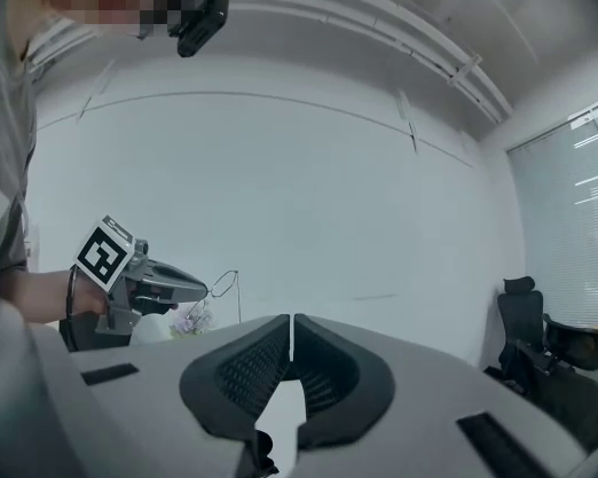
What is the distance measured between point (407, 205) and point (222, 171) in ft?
3.31

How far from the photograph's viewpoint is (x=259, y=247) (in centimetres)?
71.8

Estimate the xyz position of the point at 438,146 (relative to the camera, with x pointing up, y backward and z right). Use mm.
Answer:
(742, -1080, 1135)

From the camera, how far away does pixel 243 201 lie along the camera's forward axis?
0.72 metres

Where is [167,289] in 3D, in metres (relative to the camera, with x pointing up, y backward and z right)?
(-0.072, -0.204, -0.184)

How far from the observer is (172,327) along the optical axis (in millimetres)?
420

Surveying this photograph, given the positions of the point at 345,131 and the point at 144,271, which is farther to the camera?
the point at 345,131

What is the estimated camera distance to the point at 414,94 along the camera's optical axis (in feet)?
3.74

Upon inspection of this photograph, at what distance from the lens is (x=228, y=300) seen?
66.5cm

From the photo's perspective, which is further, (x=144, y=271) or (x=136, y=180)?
(x=136, y=180)

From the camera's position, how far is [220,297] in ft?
2.16

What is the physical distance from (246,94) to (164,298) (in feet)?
3.58

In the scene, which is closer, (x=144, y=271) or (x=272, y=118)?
(x=144, y=271)

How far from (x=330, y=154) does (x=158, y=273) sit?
884mm

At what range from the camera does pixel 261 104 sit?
0.80 metres

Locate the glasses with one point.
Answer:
(225, 283)

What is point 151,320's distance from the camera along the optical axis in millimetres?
564

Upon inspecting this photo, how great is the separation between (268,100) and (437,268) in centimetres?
142.5
